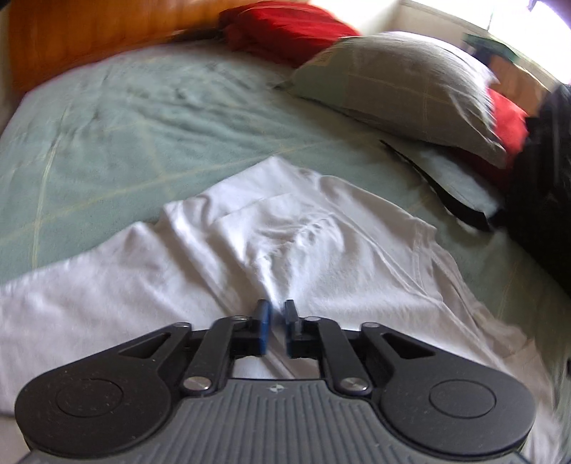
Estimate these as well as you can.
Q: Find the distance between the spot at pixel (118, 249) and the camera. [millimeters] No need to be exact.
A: 186 millimeters from the camera.
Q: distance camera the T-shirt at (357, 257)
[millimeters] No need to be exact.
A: Roughly 206 millimeters from the viewpoint.
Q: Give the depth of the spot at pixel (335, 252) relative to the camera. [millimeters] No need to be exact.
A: Somewhere near 205 millimeters.
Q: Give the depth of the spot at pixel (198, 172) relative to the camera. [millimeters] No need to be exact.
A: The spot at pixel (198, 172) sits about 267 millimeters away.
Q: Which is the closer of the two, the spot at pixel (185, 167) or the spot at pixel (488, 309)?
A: The spot at pixel (488, 309) is closer.
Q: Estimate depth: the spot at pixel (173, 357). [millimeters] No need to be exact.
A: Estimated at 69 millimeters.
